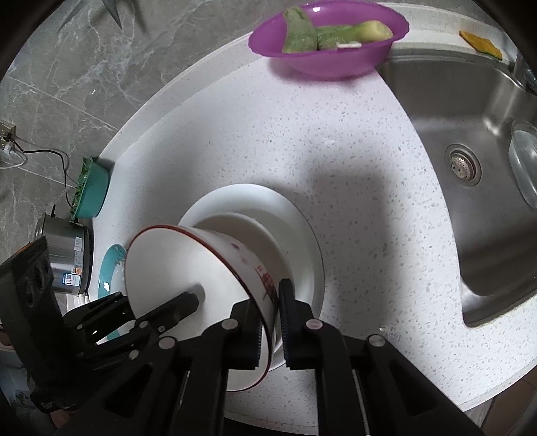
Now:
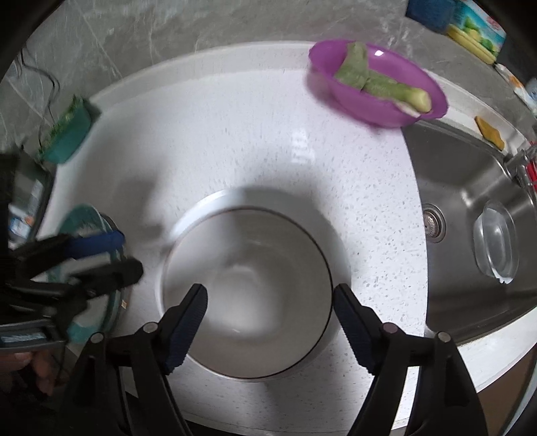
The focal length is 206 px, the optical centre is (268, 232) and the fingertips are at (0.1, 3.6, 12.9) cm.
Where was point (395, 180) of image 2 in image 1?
[384, 127]
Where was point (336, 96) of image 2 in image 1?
[295, 68]
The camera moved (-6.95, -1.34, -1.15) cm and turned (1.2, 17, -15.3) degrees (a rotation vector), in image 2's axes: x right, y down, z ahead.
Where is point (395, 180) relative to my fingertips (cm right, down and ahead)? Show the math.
Same point in image 1: (384, 127)
Lens distortion: noticeable, but triangulation still works here
Corrected for the turn = (384, 127) rotated by (-1.2, -17, 15.3) degrees = (332, 167)
Parallax in x = 332 − 395 = -63 px
Pixels from centre = 332 − 268 = 64 px
Depth = (focal length × move right − pixels from centre × move ahead) / parallax = (206 × (-6.95) − 64 × (-1.15)) / (-63) = (-1431.7 − (-73.6)) / (-63) = -1358.1 / (-63) = 21.6 cm
Right of the camera ≈ 15.8 cm
Down from the camera ≈ -6.4 cm
From the fingertips = (right, down, depth) − fingertips = (15.8, -6.4, 21.6) − (0.1, 3.6, 12.9) = (15.7, -10.0, 8.7) cm
If I closed now, would that point be between the fingertips? no
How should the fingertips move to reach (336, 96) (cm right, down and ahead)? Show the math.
Same point in image 1: (295, 68)
Lens distortion: noticeable, but triangulation still works here
Corrected for the turn = (295, 68) rotated by (-1.2, -17, 15.3) degrees = (275, 83)
Parallax in x = 275 − 336 = -61 px
Pixels from centre = 275 − 268 = 7 px
Depth = (focal length × move right − pixels from centre × move ahead) / parallax = (206 × (-6.95) − 7 × (-1.15)) / (-61) = (-1431.7 − (-8.05)) / (-61) = -1423.65 / (-61) = 23.3 cm
Right of the camera ≈ 9.5 cm
Down from the camera ≈ -19.1 cm
From the fingertips = (right, down, depth) − fingertips = (9.5, -19.1, 23.3) − (0.1, 3.6, 12.9) = (9.4, -22.7, 10.4) cm
If I closed now, would that point be between the fingertips? no
